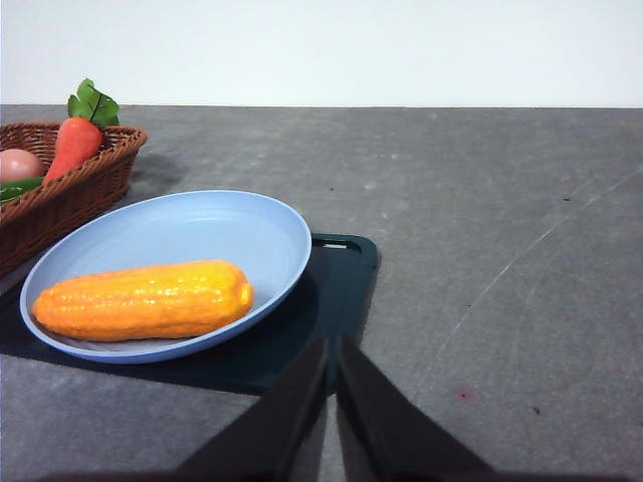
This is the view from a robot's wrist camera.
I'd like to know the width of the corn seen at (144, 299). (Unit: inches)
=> About 1.7 in.
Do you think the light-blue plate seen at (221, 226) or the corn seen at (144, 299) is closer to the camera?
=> The corn.
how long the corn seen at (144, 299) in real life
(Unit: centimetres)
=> About 13.6 cm.
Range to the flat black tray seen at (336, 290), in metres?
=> About 0.333 m.
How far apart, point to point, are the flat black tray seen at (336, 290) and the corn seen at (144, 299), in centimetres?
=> About 13.1 cm.
